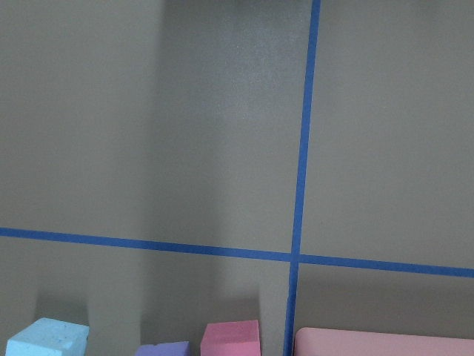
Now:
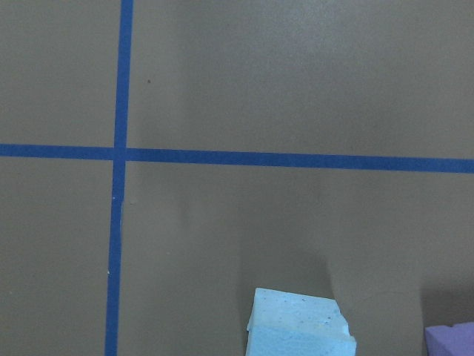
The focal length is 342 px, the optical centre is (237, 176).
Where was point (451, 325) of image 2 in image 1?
[155, 344]
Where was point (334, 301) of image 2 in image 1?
[87, 327]
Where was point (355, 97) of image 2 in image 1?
[108, 202]
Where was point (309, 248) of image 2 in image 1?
[76, 294]
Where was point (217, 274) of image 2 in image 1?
[19, 308]
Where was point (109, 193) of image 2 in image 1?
out of view
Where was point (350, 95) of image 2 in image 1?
[106, 200]
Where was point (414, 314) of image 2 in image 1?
[136, 337]
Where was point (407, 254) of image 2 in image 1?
[133, 299]
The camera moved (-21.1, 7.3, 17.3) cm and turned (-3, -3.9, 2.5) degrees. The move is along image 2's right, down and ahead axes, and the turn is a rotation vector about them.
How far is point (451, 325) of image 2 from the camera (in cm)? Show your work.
In image 1: (155, 344)
Lens distortion: small
Without the rotation = (155, 344) rotated by (3, 3.9, -2.5) degrees = (188, 323)
Disparity in x = 188 - 451 = -263 px
Pixels from centre = 188 - 237 = -49 px
Depth = (focal length · move right - pixels from centre · move ahead) / disparity = (342 · (-21.1) - (-49) · 17.3) / (-263) = (-7216.2 - (-847.7)) / (-263) = -6368.5 / (-263) = 24.2 cm
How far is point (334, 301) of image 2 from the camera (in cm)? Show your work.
In image 1: (87, 327)
Lens distortion: small
Without the rotation = (87, 327) rotated by (3, 3.9, -2.5) degrees = (123, 308)
Disparity in x = 123 - 334 = -211 px
Pixels from centre = 123 - 237 = -114 px
Depth = (focal length · move right - pixels from centre · move ahead) / disparity = (342 · (-21.1) - (-114) · 17.3) / (-211) = (-7216.2 - (-1972.2)) / (-211) = -5244 / (-211) = 24.9 cm
